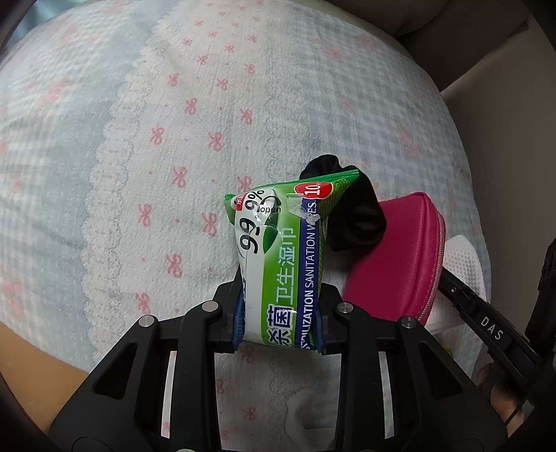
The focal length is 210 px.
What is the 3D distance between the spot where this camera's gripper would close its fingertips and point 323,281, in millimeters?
45

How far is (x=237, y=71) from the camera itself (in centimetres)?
17.1

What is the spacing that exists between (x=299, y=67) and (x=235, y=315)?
0.774ft

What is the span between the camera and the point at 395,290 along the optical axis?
111 mm

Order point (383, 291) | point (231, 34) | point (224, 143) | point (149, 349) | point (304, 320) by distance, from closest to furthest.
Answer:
point (149, 349) → point (304, 320) → point (383, 291) → point (224, 143) → point (231, 34)

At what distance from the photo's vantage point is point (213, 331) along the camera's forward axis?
67 mm

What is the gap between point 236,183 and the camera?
151 millimetres

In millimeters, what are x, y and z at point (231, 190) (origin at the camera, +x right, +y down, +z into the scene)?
(-33, -16, 149)

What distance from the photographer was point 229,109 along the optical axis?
6.32 inches

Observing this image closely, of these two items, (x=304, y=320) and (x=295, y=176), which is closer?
(x=304, y=320)

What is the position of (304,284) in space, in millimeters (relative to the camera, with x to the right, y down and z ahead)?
(10, 28, 78)

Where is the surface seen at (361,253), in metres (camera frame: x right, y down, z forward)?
(0.062, 0.031, 0.148)

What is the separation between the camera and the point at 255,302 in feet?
0.266

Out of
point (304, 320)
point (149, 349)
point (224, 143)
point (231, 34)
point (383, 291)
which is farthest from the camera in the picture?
point (231, 34)

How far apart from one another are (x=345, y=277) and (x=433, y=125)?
297mm

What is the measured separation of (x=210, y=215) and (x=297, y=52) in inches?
8.36

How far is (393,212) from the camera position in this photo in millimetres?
139

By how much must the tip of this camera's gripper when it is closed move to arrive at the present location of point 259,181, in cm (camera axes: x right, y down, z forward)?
(-1.4, -5.8, 2.6)

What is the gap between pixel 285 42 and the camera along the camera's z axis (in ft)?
0.659

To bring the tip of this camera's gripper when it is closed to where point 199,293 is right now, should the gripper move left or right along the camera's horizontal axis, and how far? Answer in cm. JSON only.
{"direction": "left", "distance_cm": 5.2}

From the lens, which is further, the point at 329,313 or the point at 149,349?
the point at 329,313

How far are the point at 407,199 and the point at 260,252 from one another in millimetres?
115

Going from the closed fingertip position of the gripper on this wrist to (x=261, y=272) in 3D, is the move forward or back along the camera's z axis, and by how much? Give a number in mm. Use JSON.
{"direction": "back", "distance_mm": 48}

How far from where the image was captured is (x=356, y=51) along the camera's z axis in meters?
0.243

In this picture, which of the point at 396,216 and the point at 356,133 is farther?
the point at 356,133

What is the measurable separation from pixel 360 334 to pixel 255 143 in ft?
0.480

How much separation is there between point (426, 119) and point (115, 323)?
1.469ft
